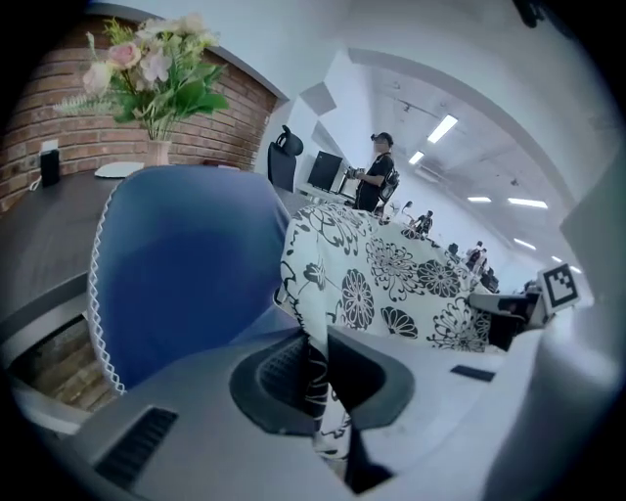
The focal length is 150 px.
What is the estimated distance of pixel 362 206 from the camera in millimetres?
1876

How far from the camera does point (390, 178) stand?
5.200 feet

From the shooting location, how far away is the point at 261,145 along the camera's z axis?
117.4 centimetres
